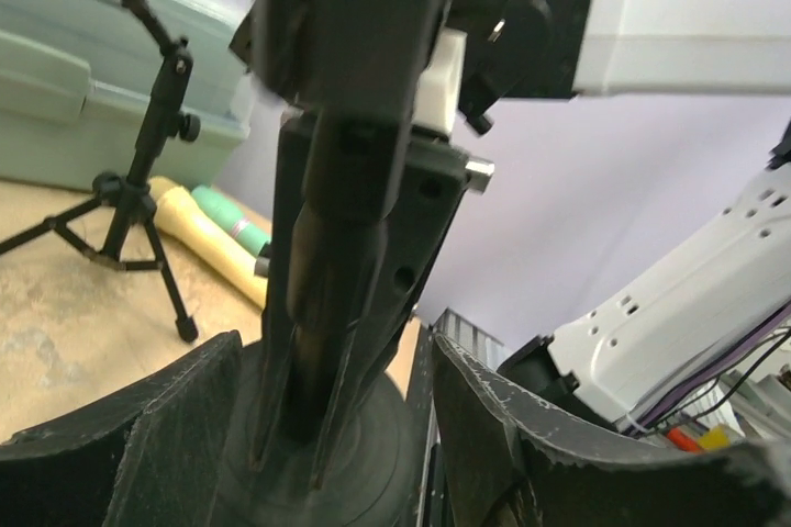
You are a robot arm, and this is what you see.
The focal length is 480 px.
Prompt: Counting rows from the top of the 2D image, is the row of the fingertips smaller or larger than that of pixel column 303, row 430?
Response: smaller

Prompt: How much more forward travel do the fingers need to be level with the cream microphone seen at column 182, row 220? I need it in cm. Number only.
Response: 26.8

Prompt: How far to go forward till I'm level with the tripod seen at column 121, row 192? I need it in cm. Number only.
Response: 19.7

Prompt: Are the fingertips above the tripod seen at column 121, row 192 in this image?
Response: no

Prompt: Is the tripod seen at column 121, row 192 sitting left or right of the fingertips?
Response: left

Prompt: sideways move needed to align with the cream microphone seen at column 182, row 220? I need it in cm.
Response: left 16.9

